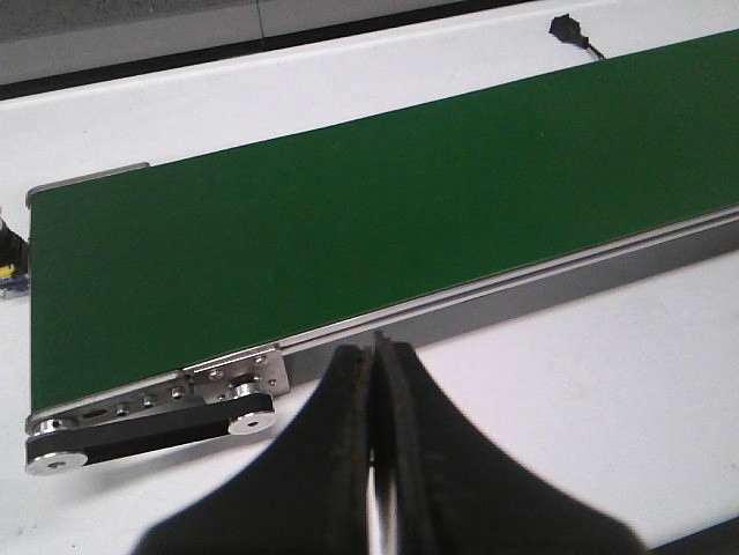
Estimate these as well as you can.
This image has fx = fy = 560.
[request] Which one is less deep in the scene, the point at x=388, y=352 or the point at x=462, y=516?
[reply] the point at x=462, y=516
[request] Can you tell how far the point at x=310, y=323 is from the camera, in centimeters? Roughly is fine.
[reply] 32 cm
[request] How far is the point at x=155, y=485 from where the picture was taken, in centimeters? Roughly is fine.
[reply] 33 cm
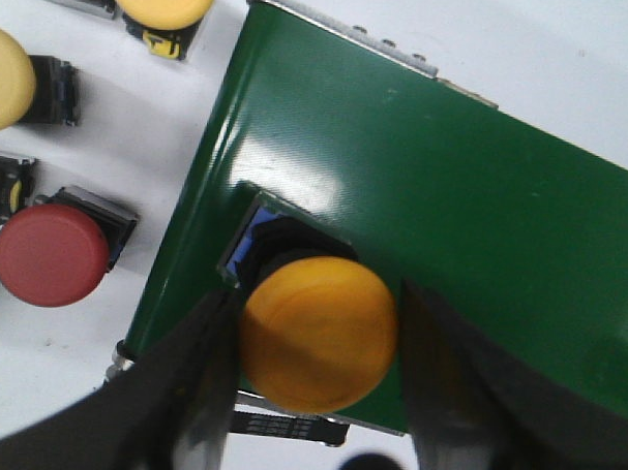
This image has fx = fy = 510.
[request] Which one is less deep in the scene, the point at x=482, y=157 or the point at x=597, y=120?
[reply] the point at x=482, y=157
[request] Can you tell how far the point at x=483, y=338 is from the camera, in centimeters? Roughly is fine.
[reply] 10 cm
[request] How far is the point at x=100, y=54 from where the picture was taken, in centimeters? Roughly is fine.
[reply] 24 cm
